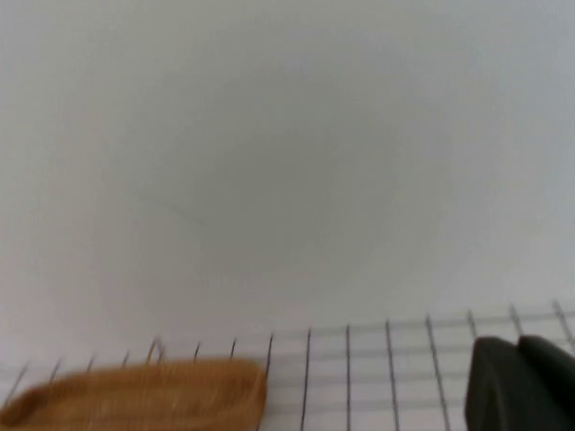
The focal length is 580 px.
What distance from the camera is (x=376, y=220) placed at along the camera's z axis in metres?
0.61

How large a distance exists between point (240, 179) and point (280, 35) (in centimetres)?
15.1

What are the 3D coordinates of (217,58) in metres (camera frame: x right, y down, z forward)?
(-0.063, -0.142, 0.525)

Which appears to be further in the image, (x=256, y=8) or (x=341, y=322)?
(x=341, y=322)

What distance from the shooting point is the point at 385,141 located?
0.56 meters

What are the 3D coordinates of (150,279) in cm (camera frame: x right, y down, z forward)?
(-15.9, 7.5, 67.3)

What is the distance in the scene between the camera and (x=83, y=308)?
708 mm

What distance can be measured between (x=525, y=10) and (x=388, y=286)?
12.38 inches

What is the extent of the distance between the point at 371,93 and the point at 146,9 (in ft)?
0.70

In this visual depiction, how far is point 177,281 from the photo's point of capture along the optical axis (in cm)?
67.2

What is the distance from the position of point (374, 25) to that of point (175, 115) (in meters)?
0.20

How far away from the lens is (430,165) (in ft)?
1.86

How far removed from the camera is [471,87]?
1.709 feet

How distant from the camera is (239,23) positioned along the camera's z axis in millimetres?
506

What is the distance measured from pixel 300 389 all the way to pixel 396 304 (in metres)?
0.15

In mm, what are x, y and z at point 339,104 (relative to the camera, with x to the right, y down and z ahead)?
(48, -103, 539)

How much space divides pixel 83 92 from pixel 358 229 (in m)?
0.31

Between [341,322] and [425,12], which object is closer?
[425,12]

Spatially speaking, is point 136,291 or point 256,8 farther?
point 136,291

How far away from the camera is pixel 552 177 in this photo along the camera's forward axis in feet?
1.87

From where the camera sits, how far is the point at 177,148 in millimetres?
576
